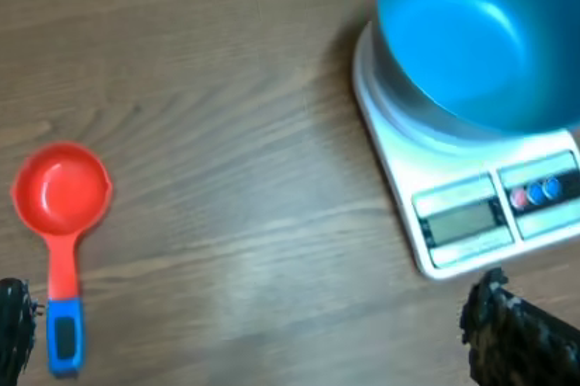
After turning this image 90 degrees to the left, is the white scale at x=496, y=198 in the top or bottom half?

Top.

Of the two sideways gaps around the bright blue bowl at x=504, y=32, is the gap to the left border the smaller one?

No.

